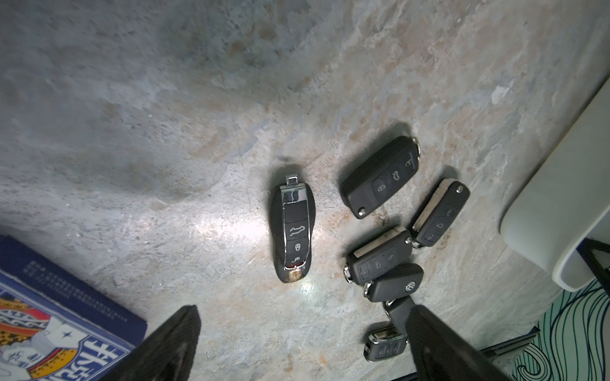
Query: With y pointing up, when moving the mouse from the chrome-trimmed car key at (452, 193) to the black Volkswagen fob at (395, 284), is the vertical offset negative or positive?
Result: negative
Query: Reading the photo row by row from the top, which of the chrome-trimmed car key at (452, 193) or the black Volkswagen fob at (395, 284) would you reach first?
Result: the chrome-trimmed car key
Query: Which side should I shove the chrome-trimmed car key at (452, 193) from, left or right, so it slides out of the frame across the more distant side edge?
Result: right
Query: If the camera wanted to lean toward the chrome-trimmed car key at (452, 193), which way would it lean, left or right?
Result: right
